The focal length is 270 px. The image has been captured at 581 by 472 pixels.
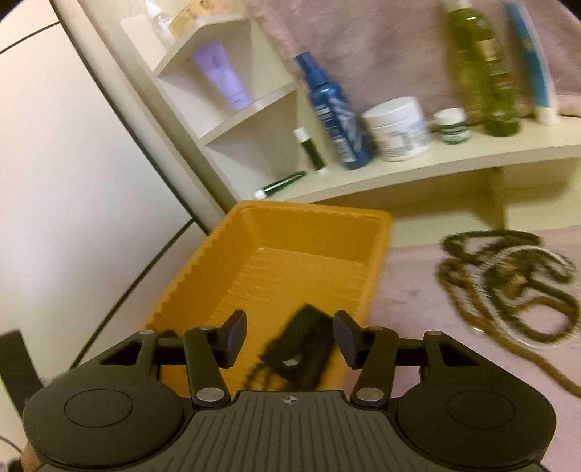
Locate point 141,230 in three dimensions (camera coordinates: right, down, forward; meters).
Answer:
(-0.297, -0.045, 0.487)

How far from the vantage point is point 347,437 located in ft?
0.144

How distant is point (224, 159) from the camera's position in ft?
1.241

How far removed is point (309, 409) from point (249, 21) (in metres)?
0.418

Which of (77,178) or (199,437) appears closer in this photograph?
(199,437)

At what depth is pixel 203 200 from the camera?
1.775ft

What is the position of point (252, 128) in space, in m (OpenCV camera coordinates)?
(-0.062, -0.202, 0.411)

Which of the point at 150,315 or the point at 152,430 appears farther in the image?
the point at 150,315

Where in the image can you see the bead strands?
(508,286)

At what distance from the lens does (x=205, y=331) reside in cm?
9.2

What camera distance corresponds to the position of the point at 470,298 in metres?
0.207

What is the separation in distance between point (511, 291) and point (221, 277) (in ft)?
1.082

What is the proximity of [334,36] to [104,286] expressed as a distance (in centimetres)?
54.1

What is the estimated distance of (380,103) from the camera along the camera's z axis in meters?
0.280

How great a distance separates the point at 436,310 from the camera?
0.225 meters

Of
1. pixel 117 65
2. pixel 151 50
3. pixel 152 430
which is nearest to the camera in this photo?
pixel 152 430

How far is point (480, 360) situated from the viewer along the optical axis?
0.063 m

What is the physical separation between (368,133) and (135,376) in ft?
1.059
